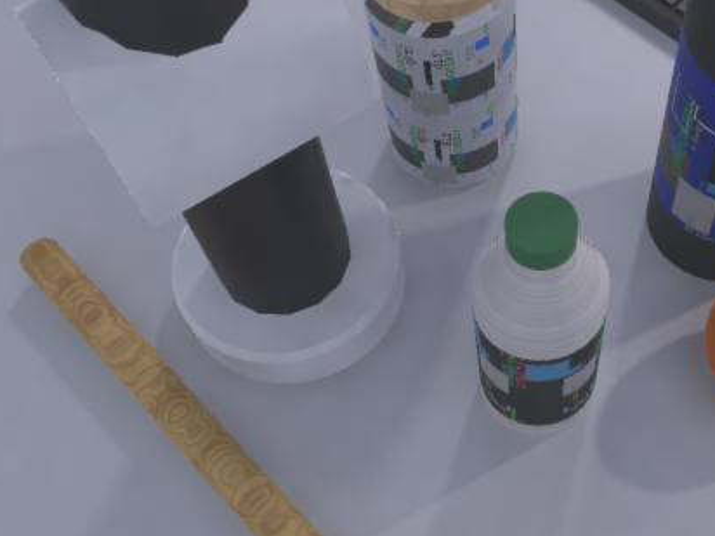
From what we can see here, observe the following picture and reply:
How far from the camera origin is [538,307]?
42.2 centimetres

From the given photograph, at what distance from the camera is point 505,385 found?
484mm

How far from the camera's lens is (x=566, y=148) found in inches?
24.31

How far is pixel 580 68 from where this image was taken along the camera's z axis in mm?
646

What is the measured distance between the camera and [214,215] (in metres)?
0.468

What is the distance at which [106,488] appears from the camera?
0.551m

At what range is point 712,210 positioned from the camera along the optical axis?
504 millimetres

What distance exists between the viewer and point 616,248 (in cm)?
57.7
